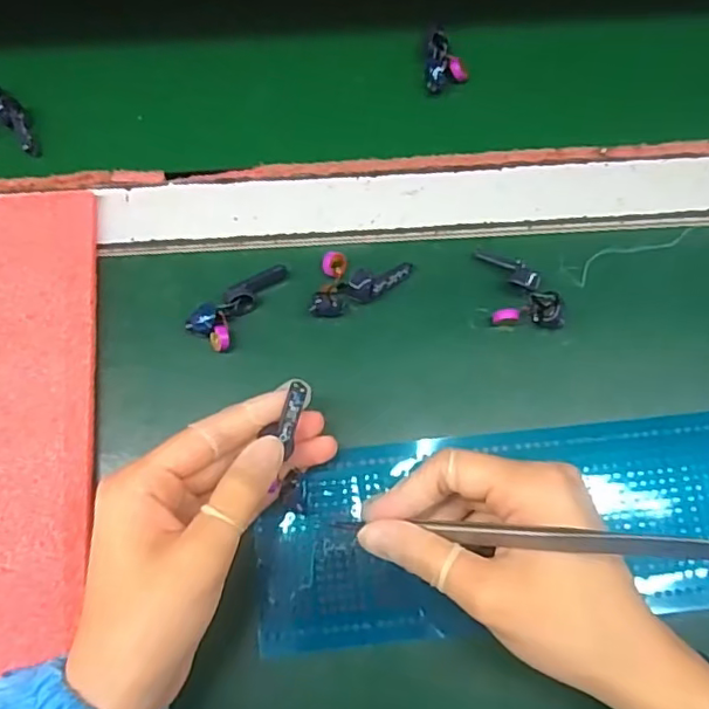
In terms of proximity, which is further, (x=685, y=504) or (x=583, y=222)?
(x=583, y=222)

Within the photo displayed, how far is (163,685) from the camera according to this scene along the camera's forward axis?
234 millimetres

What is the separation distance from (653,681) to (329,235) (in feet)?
0.77

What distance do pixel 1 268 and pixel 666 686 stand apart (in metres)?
0.34

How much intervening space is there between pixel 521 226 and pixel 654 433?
0.396ft

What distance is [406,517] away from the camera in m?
0.27

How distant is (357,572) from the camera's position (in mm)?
293

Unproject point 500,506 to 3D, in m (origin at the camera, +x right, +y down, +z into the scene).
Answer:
(0.055, 0.057, 0.249)

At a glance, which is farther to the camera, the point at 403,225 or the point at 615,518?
the point at 403,225

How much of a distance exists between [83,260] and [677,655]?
1.004ft

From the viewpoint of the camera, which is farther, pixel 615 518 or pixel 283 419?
pixel 615 518

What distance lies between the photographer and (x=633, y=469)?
30.7 cm

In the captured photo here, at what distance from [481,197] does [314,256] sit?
0.09m

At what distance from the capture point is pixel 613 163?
1.149 ft

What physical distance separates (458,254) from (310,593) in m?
0.18

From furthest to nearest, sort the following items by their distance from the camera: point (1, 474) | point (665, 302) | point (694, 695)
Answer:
point (665, 302), point (1, 474), point (694, 695)

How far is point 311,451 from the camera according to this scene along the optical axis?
28.2 centimetres

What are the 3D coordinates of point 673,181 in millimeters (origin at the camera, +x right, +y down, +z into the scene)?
(167, -90, 347)

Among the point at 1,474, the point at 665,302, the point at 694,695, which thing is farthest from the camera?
the point at 665,302

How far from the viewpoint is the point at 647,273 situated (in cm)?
33.3

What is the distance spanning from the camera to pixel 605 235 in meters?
0.34

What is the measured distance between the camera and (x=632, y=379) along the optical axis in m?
0.32

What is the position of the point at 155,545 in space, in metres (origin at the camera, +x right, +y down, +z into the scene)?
(-0.072, 0.069, 0.237)
